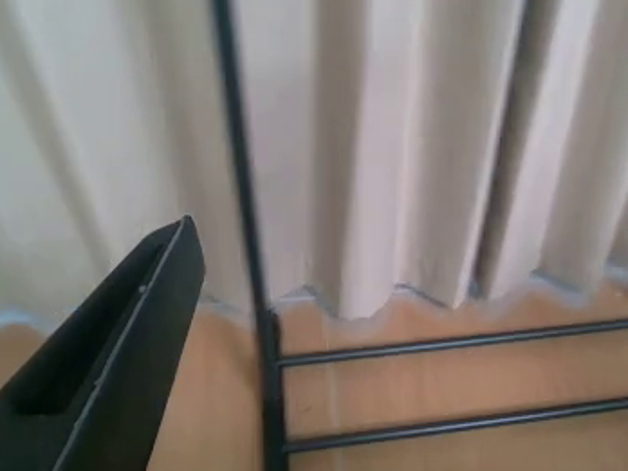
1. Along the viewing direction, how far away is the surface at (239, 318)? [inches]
44.8 in.
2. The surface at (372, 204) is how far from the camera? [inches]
37.7 in.
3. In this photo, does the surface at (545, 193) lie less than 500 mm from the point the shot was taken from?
No.
